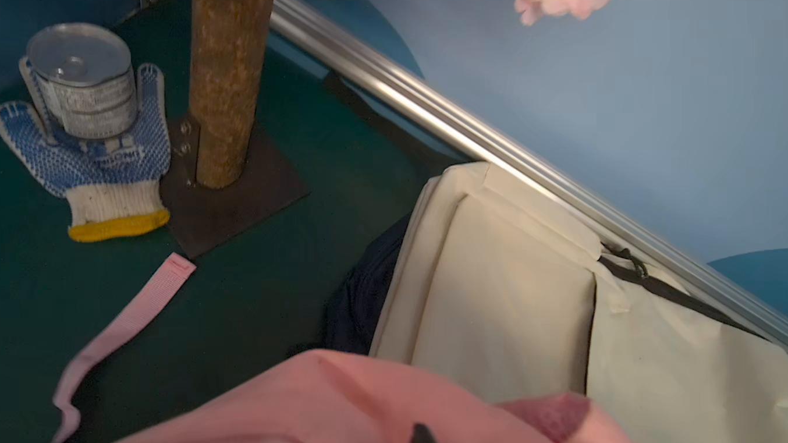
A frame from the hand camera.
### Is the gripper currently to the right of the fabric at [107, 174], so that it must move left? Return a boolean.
true

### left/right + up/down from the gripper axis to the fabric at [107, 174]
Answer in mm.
left by 201 millimeters and down by 42 millimeters

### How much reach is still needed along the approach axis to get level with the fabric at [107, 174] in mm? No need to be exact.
roughly 237 millimeters

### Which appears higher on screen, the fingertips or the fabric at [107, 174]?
the fabric at [107, 174]

